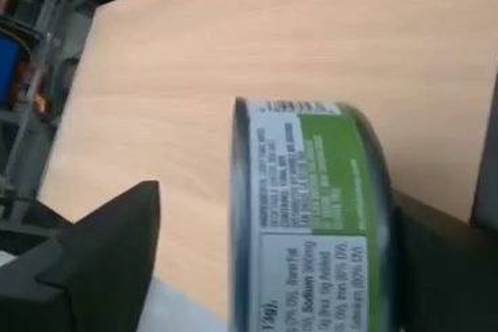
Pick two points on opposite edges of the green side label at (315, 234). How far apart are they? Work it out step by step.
True size ≈ 2.4 cm
Endpoints: (252, 234), (375, 235)
Size in pixels = √((375 - 252)² + (235 - 234)²) = 123 px
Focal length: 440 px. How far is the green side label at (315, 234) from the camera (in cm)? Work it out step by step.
Distance from the camera = focal length · true size / size in pixels = 440 · 2.4 / 123 = 8.6 cm
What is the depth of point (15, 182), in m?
2.602
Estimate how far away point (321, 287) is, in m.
0.082
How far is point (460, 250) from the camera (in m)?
0.071
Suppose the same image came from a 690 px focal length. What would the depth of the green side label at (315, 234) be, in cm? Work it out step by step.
Distance from the camera = focal length · true size / size in pixels = 690 · 2.4 / 123 = 13.5 cm
